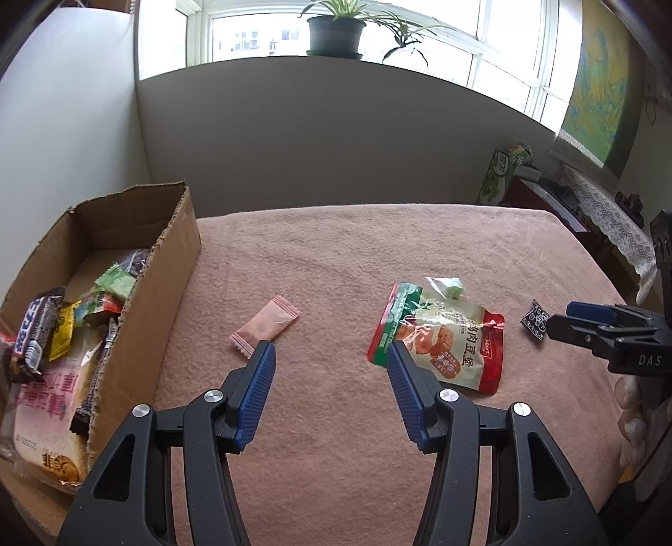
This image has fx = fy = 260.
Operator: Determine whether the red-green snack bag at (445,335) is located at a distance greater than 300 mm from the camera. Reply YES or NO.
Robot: NO.
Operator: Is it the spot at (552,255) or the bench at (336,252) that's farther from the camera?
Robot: spot at (552,255)
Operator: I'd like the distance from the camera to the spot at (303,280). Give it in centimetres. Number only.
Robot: 19.7
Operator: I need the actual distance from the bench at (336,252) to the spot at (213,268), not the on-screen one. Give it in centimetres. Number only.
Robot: 10.6
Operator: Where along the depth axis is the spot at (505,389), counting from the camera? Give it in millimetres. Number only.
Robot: 140
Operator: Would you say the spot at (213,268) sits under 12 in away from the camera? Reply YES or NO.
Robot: YES.
